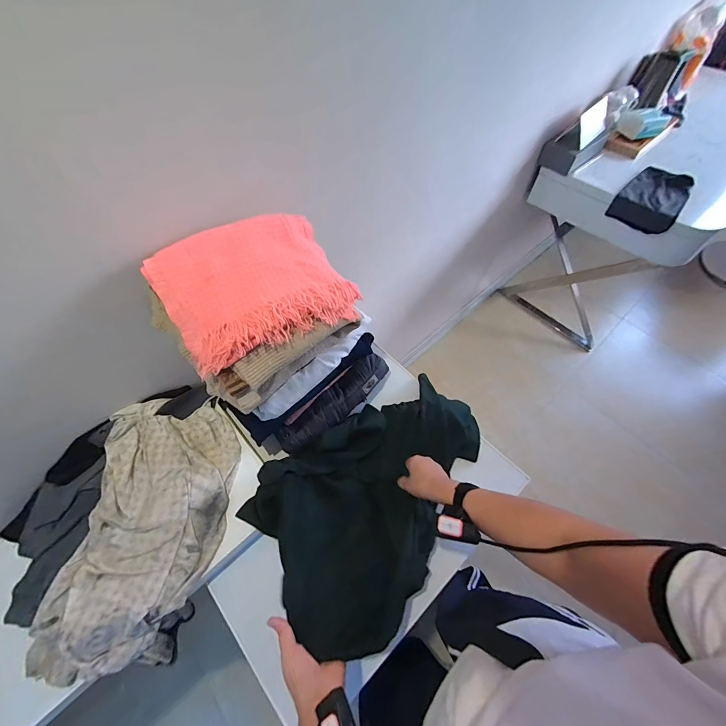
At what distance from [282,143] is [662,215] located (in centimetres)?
153.5

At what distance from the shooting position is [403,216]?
5.729 feet

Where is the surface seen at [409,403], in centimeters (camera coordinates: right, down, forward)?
(10.2, 8.9, 73.1)

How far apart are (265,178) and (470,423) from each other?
1.47 meters

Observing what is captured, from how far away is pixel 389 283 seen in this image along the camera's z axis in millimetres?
1872

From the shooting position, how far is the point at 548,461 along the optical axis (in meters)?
1.39

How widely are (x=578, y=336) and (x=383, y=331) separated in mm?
994

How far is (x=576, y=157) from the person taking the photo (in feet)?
3.69

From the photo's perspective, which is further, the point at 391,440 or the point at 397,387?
the point at 397,387

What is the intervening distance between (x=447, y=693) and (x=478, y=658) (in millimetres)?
54

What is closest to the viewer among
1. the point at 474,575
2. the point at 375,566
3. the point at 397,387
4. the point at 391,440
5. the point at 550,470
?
the point at 375,566

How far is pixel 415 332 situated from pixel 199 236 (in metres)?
1.46

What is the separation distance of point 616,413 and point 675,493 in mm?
444

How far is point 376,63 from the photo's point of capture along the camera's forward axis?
4.757 feet

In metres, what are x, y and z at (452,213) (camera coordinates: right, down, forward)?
(0.443, -0.739, 1.634)

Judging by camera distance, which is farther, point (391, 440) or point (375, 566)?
point (391, 440)

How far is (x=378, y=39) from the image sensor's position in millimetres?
1387

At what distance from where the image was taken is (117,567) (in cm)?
52.4

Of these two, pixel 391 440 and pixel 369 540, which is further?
pixel 391 440

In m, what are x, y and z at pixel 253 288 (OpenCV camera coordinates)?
(-0.160, -0.109, 0.483)

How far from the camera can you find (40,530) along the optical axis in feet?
1.85

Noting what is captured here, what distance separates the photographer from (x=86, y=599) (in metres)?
0.50

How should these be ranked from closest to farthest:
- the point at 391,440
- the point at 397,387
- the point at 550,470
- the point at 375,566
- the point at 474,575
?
the point at 375,566
the point at 391,440
the point at 397,387
the point at 474,575
the point at 550,470
